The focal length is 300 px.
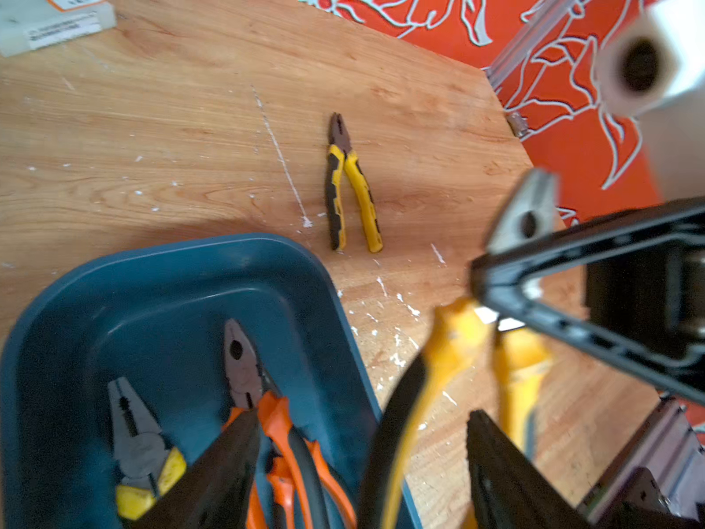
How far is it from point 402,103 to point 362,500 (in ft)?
1.65

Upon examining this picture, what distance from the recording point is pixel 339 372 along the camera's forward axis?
219mm

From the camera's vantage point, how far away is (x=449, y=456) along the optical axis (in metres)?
0.28

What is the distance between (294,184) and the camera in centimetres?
31.7

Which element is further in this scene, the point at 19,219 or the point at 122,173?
the point at 122,173

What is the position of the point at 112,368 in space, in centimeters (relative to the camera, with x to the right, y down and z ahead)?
(-15.3, 6.2, 19.4)

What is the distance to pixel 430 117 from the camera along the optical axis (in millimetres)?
502

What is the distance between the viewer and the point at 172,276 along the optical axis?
202mm

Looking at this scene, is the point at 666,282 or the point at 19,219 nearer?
the point at 666,282

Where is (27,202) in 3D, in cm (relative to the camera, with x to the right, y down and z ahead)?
(-22.5, -4.1, 20.8)

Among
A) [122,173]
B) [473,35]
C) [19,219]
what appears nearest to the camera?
[19,219]

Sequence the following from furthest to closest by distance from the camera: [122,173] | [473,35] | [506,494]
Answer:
[473,35]
[122,173]
[506,494]

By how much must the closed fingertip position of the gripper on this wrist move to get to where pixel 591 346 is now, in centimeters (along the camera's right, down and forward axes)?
(8.2, -2.1, 0.7)

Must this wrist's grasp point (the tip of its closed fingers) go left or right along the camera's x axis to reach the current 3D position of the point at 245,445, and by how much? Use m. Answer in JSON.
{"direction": "left", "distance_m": 0.033}

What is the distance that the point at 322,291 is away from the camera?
0.22 meters

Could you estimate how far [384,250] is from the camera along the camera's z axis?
1.112ft

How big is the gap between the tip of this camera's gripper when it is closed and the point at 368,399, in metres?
0.11

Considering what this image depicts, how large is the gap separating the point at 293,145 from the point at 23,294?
0.25 meters

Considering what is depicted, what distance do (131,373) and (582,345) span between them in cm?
24.7

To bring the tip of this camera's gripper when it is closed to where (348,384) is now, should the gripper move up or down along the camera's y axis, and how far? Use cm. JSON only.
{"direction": "down", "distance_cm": 3.1}

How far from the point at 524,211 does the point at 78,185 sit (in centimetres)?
29.7

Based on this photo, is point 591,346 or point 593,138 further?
point 593,138

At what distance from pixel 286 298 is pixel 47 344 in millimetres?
144

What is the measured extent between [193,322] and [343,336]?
114 millimetres

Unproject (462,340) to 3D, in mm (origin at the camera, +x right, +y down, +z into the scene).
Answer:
(40, 26, 107)

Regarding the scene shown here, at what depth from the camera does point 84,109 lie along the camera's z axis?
24.8 centimetres

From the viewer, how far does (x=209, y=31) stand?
346 millimetres
